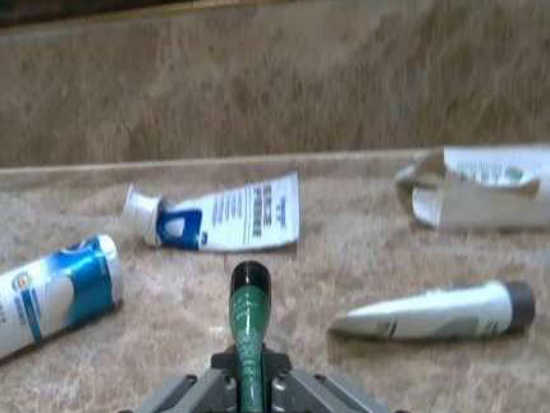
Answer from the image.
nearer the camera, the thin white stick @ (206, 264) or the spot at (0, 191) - not in the image
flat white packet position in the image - (525, 186)
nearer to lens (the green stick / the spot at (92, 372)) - the green stick
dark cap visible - true
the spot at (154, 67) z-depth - 45 centimetres
